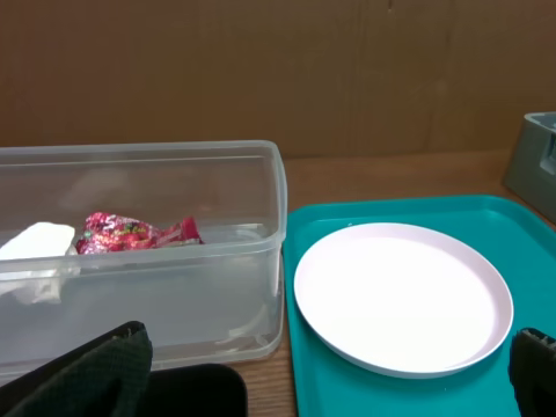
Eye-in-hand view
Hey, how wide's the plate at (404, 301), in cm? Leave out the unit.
18.0
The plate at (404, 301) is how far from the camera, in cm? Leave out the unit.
33.4
